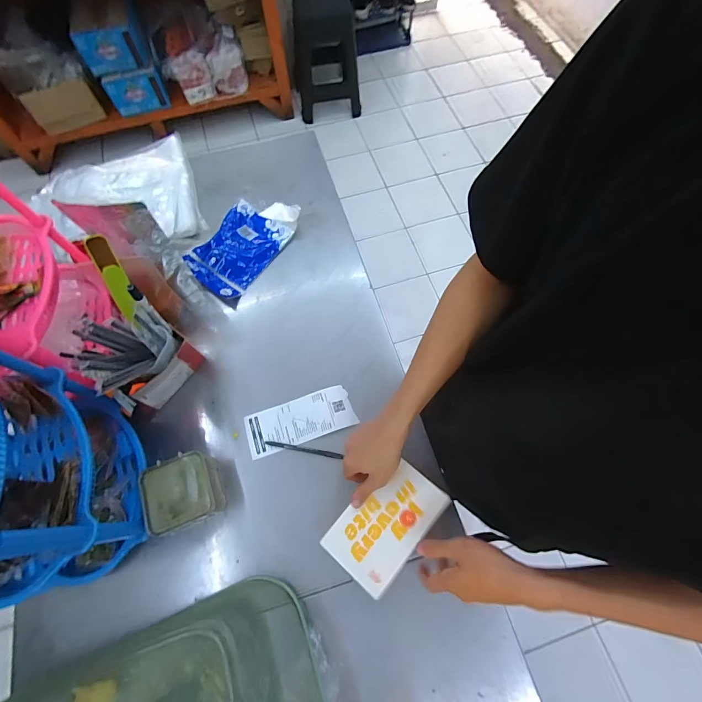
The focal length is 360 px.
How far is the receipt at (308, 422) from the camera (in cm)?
64.2
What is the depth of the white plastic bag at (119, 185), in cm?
81.7
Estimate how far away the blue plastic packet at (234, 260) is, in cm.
77.4
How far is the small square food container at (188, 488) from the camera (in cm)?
57.0
